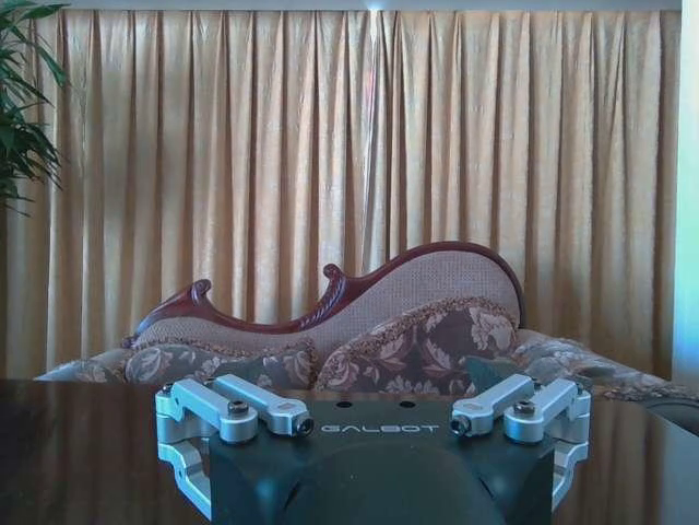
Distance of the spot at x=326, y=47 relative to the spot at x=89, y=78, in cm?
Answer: 133.7cm
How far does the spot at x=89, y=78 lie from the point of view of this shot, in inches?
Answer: 93.3in
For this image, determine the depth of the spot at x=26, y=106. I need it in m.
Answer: 2.066m
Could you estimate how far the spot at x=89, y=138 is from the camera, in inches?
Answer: 93.6in
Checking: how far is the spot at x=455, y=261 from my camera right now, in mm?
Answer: 1765mm
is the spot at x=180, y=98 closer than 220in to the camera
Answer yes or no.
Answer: yes
